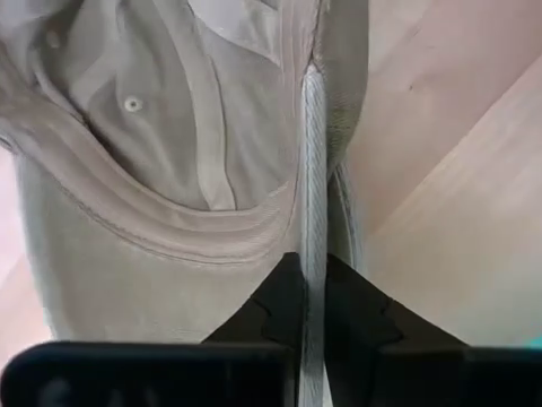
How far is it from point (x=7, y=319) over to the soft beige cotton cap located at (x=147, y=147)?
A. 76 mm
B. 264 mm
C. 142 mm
C. 142 mm

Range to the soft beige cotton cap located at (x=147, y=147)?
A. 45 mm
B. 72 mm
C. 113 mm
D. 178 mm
D. 178 mm

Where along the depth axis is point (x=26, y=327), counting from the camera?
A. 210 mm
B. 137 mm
A. 210 mm

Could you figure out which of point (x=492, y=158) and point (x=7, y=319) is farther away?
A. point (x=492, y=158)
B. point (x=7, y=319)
B. point (x=7, y=319)

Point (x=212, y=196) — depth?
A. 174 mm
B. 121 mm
A. 174 mm

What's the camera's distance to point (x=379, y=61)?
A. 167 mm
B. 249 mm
A. 167 mm

